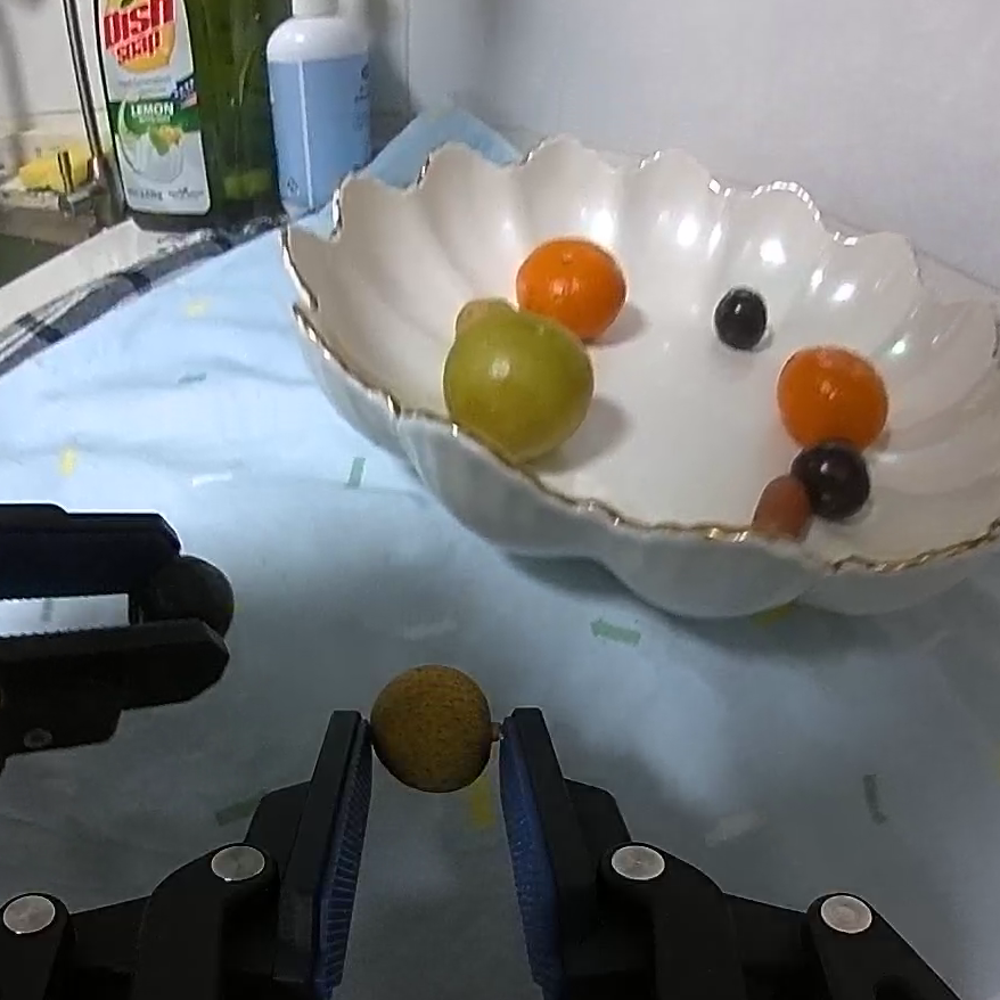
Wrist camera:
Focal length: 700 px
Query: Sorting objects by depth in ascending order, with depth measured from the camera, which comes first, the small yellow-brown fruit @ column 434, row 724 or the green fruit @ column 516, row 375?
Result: the small yellow-brown fruit
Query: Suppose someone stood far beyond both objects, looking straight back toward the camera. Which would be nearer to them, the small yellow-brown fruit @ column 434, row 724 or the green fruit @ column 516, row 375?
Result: the green fruit
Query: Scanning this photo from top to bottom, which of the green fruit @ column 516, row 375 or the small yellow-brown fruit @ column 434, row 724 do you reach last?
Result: the small yellow-brown fruit
